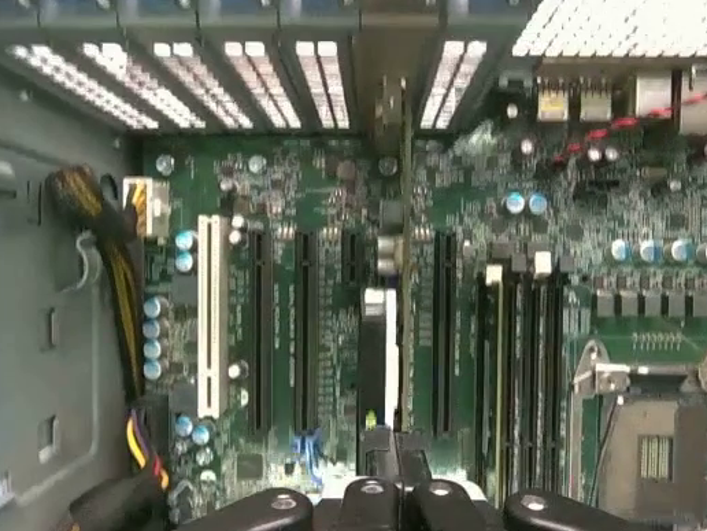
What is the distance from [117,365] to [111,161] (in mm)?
88

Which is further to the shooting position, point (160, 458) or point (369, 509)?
point (160, 458)

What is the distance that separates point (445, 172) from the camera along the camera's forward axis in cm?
24.1

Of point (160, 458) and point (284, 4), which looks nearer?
point (284, 4)

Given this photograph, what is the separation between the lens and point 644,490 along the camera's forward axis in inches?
9.17

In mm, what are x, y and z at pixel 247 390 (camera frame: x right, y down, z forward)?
(-48, 56, 241)

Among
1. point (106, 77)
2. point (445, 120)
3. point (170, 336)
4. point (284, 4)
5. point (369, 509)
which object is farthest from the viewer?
point (170, 336)

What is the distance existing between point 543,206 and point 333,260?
0.09 metres

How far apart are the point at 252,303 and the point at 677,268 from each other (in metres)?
0.19

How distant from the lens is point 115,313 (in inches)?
9.13

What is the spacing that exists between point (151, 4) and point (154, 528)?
0.19m

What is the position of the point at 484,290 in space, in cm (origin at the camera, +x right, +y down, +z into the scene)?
(5.8, 1.1, 23.6)

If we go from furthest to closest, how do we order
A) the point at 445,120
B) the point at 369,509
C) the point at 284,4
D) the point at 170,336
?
the point at 170,336 → the point at 445,120 → the point at 284,4 → the point at 369,509

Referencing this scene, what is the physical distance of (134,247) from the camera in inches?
9.16

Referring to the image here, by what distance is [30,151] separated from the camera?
17.8 centimetres

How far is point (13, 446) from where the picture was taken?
16.9 cm

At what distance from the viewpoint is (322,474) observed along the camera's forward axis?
24.0 cm

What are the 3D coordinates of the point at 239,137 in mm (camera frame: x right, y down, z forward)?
(-51, -57, 244)

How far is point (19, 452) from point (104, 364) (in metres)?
0.06

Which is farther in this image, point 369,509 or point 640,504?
point 640,504

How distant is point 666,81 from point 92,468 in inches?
10.83

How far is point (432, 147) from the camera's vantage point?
0.792 feet

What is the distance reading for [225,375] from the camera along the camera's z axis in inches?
9.33
